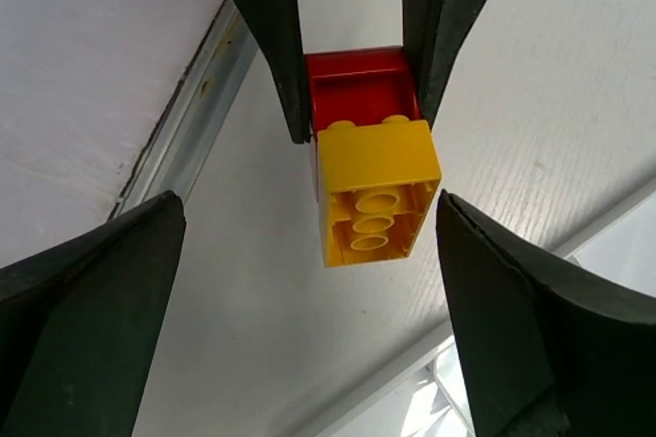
Euclidean distance, fingertips → the yellow brick at <378, 185>, in m? Digits only.
0.022
